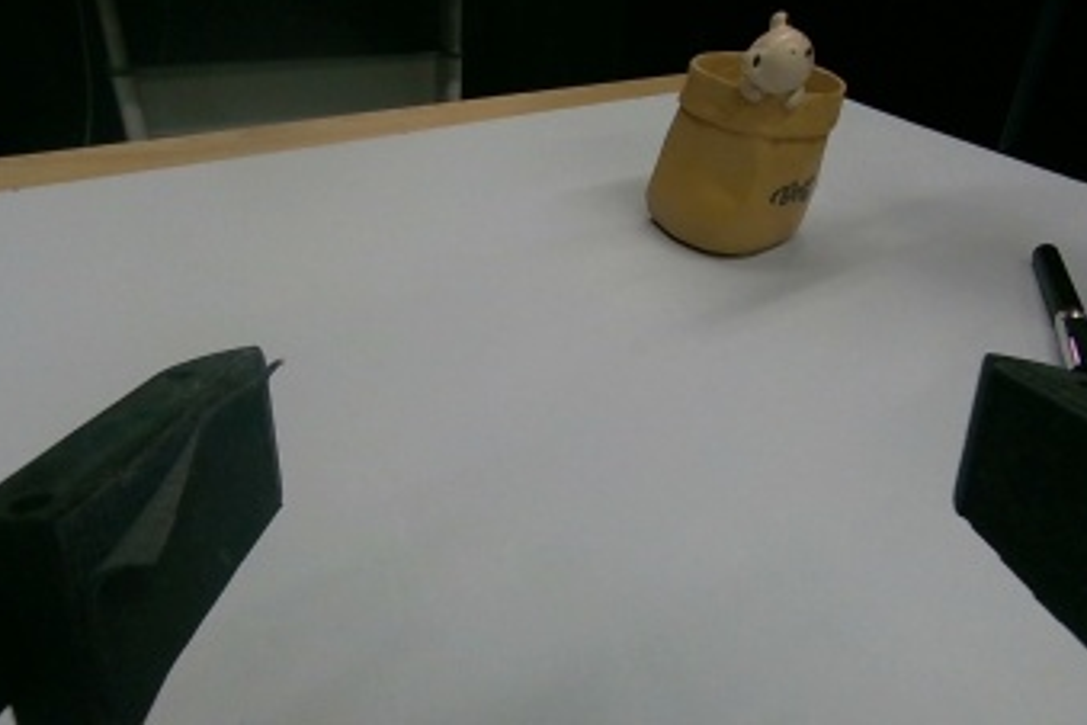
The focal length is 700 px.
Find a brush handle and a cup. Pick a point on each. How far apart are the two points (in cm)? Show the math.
Brush handle: pixel (1066, 319), depth ≈ 30.1 cm
Cup: pixel (745, 155), depth ≈ 30.6 cm
Difference in the image plane ≈ 15.7 cm
Depth difference = 30.6 - 30.1 = 0.5 cm
Total distance = √(difference in the image plane² + depth difference²) = √(15.7² + 0.5²) = 15.7 cm
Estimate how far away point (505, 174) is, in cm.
39.7
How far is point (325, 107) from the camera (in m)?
1.649
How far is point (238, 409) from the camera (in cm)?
7.6
